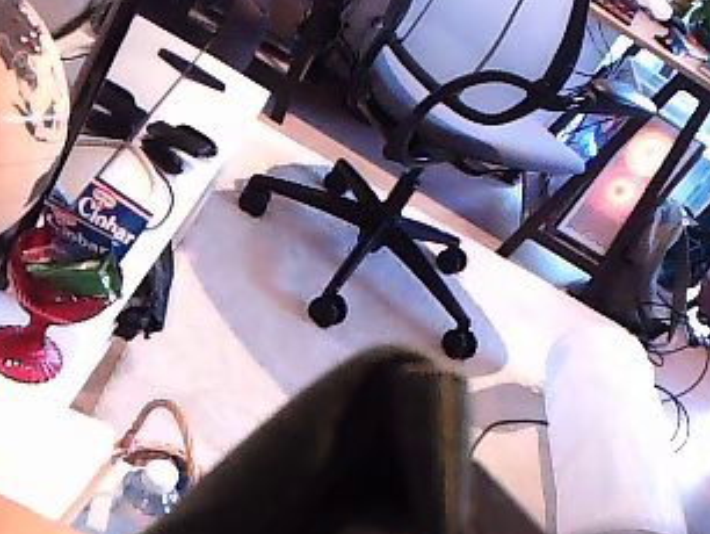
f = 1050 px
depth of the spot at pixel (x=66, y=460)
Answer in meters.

about 1.179 m

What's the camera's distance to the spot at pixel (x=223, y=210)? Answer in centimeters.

about 286.7 cm

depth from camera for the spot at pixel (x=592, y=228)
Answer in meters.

about 3.712 m

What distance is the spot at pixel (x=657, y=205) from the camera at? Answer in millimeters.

about 3563 mm

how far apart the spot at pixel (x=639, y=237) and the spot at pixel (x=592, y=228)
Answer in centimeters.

about 18.4 cm

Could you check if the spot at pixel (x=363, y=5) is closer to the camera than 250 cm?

no

